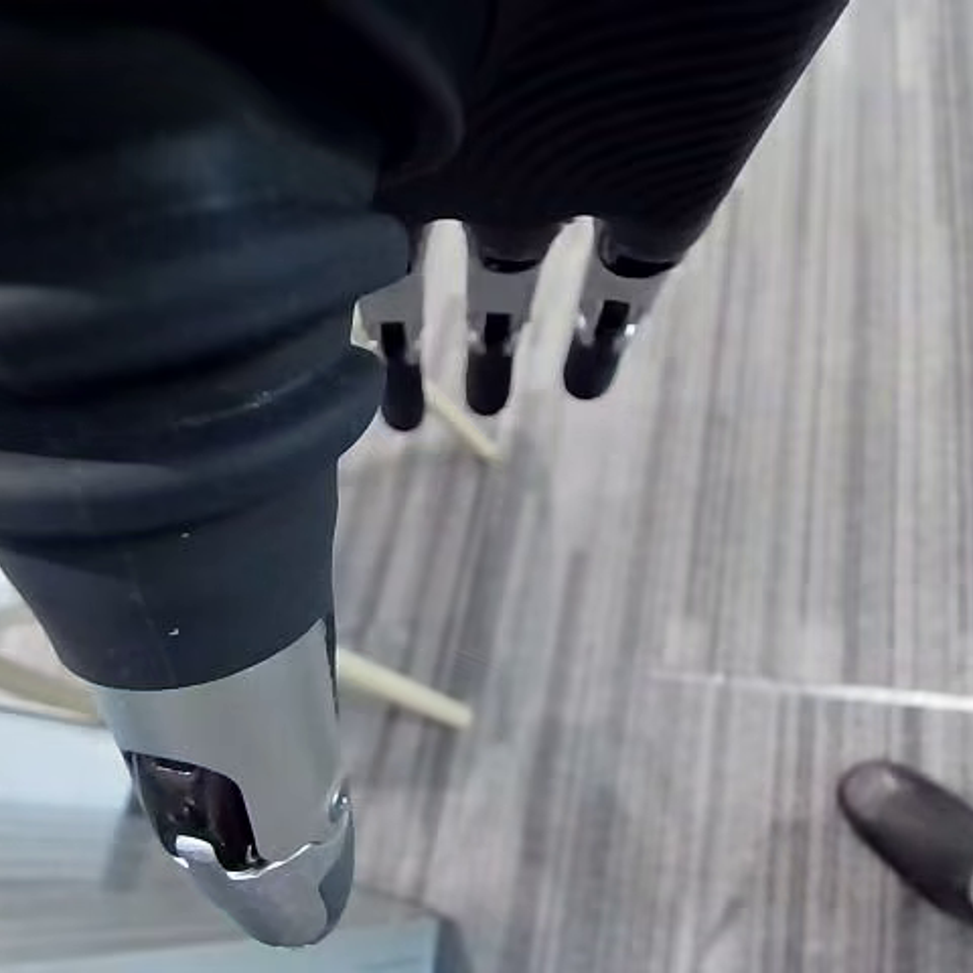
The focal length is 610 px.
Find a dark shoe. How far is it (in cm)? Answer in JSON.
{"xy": [915, 821], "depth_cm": 43.9}
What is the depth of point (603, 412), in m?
0.755
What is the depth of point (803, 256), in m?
0.696
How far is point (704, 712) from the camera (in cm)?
55.5
